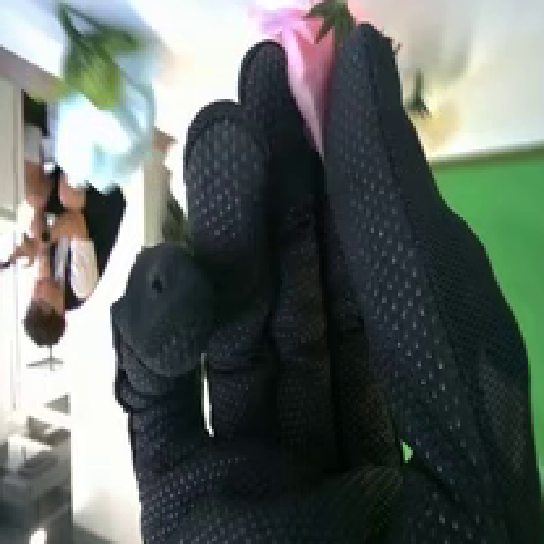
closer to viewer the spot at (x=453, y=197) vs the spot at (x=137, y=513): The spot at (x=453, y=197).
sensor-to-spot at (x=534, y=281) distance: 1.0 m.
depth reading for the spot at (x=85, y=330): 3.2 m.
distance from camera to the spot at (x=90, y=511): 3.3 m.
the spot at (x=105, y=425) depth estimate: 3.1 m.
direct distance the spot at (x=511, y=17)–the spot at (x=85, y=330): 3.8 m.
